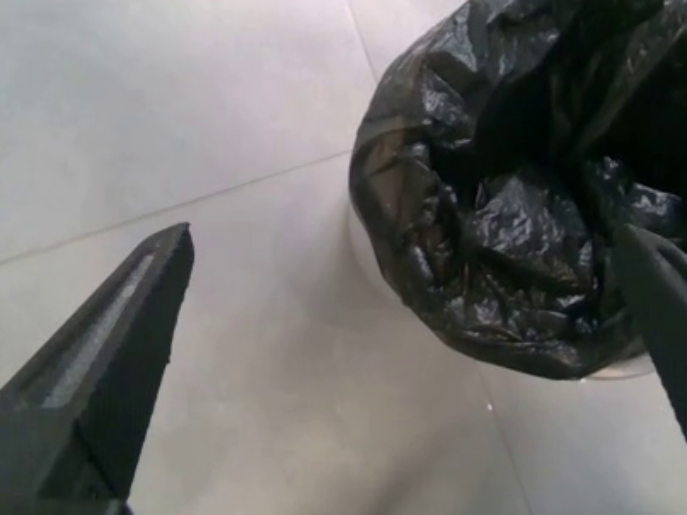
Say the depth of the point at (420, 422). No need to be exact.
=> Its depth is about 53 centimeters.
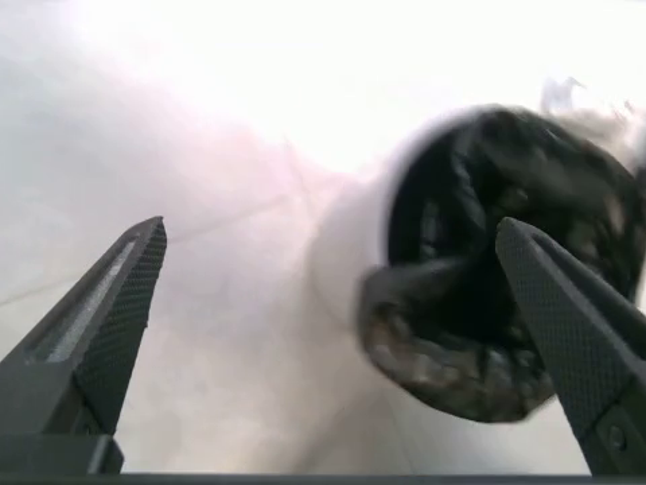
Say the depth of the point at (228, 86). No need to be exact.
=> Its depth is about 52 centimeters.
